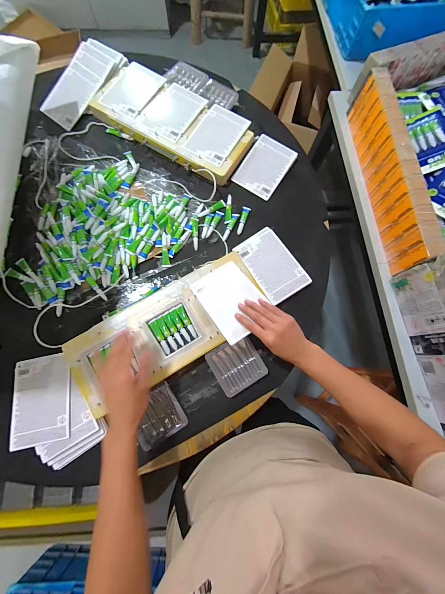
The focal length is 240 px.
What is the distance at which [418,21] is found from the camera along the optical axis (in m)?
0.70

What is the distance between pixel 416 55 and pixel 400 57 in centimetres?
5.0

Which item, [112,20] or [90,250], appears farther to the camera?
[112,20]

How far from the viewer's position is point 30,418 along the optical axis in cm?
47.7

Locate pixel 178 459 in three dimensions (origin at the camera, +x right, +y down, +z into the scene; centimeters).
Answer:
(-9.0, 33.6, 49.0)

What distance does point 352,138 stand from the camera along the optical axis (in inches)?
27.12

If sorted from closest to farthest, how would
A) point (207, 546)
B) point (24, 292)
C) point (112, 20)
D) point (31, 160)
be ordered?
point (207, 546)
point (24, 292)
point (31, 160)
point (112, 20)

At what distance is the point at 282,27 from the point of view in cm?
179.7

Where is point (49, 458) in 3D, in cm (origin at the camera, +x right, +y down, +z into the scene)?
(-33.3, 31.1, 45.7)

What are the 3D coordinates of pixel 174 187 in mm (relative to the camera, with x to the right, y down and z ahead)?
(-127, -289, 627)

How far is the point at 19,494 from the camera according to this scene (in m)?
0.64

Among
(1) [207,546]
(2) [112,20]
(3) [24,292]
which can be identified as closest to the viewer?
(1) [207,546]

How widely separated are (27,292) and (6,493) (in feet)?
1.84

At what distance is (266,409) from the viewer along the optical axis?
0.71 m

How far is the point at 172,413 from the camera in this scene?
49.6 centimetres

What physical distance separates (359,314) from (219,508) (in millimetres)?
1316

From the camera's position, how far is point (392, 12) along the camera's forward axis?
0.68 metres

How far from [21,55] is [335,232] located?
145.1cm

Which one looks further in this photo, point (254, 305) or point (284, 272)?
point (284, 272)

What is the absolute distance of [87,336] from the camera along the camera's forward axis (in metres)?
0.49

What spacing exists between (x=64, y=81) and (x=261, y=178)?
60.3cm

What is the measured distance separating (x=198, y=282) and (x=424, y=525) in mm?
456

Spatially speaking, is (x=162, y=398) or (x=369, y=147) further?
(x=369, y=147)
